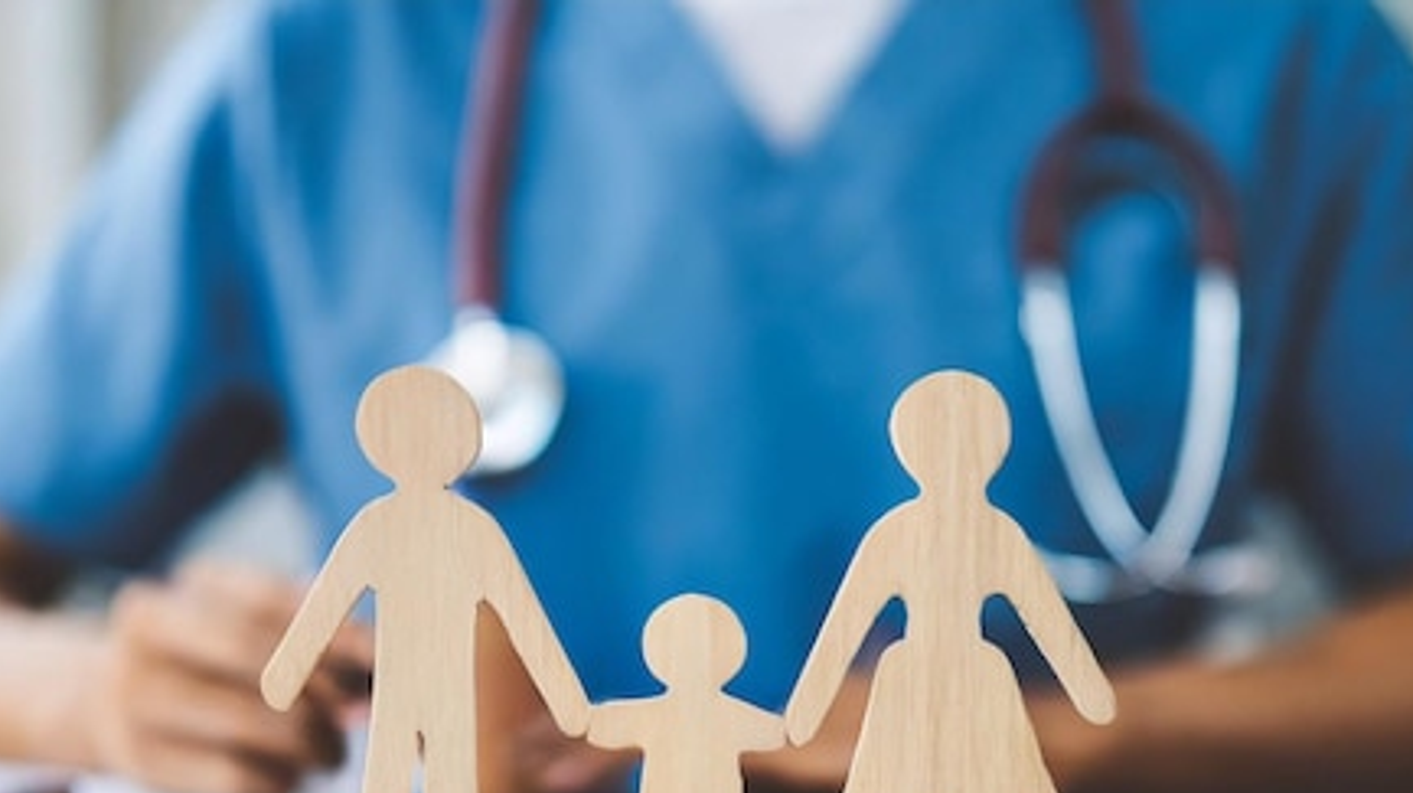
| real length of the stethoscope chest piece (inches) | 1.8 |
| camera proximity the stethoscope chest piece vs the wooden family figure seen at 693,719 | wooden family figure |
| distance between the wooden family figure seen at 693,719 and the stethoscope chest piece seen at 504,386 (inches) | 12.3 |
